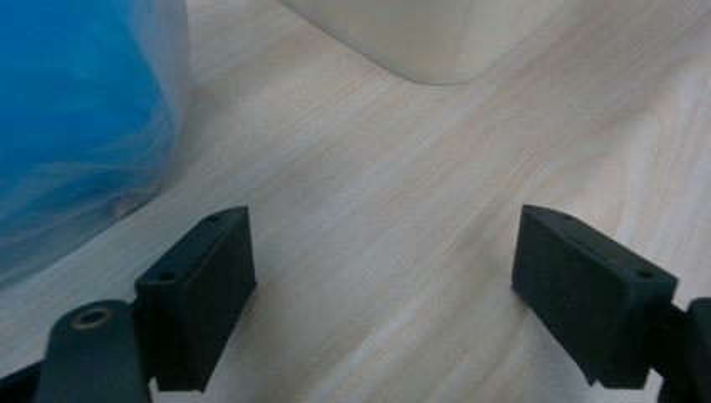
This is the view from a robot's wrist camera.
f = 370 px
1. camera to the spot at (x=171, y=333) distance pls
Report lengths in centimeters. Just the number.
6.2
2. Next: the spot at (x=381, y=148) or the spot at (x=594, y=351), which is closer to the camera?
spot at (x=594, y=351)
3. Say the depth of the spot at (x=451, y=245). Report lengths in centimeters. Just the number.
11.0
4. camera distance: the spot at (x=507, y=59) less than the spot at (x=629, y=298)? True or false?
false
